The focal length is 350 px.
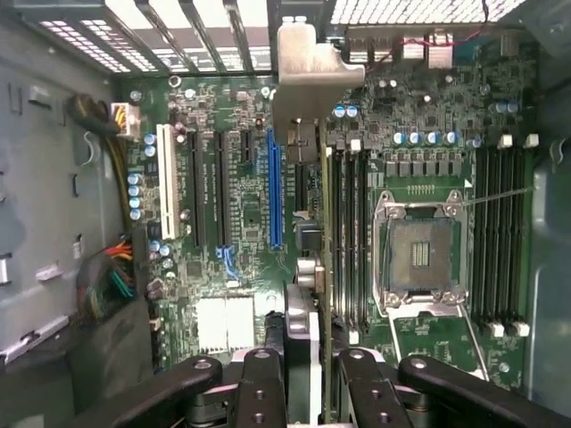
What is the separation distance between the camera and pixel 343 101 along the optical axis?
0.891 ft

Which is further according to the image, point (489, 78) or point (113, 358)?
point (489, 78)

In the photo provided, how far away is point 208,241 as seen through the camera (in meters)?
0.280

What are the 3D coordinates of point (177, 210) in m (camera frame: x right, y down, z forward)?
(-0.083, -0.006, 0.275)

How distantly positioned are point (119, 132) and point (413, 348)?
11.01 inches

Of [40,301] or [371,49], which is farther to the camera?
[371,49]

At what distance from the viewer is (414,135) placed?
26.6 centimetres

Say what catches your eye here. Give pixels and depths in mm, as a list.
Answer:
- gpu (302,312): 128 mm
- motherboard (242,215): 278 mm

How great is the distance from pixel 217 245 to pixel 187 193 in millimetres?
47

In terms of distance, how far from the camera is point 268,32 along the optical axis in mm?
198

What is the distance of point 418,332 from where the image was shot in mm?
290

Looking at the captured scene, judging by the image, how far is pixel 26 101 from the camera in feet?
0.585

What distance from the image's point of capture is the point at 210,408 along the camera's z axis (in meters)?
0.092

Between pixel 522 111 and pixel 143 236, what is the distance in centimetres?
31.2

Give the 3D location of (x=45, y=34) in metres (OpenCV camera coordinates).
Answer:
(-0.127, -0.098, 0.185)

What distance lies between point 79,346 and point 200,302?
111 millimetres

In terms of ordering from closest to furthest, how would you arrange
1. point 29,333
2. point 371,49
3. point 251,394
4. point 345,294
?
point 251,394 → point 29,333 → point 371,49 → point 345,294

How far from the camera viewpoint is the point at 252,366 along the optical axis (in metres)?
0.097
